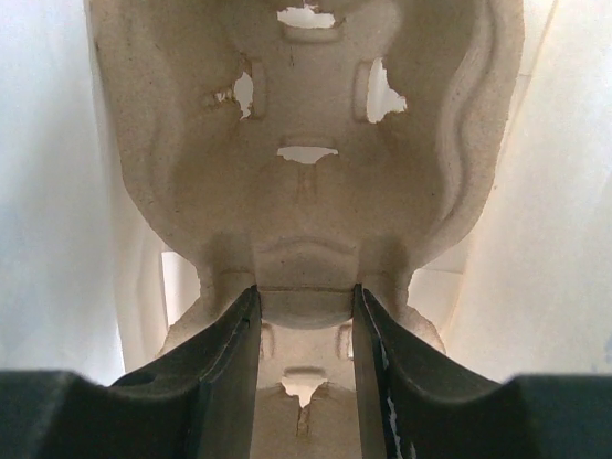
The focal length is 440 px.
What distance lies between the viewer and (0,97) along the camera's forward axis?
173mm

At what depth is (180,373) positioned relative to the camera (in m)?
0.08

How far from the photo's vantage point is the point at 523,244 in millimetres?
209

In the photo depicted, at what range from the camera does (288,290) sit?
0.14 meters

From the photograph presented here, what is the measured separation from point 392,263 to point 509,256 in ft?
0.34

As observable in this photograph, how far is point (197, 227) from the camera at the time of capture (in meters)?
0.13

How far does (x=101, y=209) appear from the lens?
0.645 ft

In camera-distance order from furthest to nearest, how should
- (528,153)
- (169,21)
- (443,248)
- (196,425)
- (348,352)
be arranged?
(528,153), (348,352), (443,248), (169,21), (196,425)

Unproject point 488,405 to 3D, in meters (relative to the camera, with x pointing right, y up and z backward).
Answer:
(0.017, -0.017, -0.040)

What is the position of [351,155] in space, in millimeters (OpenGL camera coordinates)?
(16, 26, -155)

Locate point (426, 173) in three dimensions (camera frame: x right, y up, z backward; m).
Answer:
(0.036, 0.017, -0.129)

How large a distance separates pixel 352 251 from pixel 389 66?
0.06 metres

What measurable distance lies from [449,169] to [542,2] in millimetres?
89

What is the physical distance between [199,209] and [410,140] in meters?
0.07

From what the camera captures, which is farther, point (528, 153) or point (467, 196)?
point (528, 153)

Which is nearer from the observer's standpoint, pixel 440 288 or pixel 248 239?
pixel 248 239

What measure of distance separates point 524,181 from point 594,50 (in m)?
0.06

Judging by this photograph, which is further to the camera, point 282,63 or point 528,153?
point 528,153

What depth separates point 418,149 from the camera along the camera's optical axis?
13.0 cm

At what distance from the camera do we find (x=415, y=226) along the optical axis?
132mm

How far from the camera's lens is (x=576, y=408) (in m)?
0.03

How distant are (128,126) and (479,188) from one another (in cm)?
9.7

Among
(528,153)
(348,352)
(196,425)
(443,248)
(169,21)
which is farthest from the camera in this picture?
(528,153)
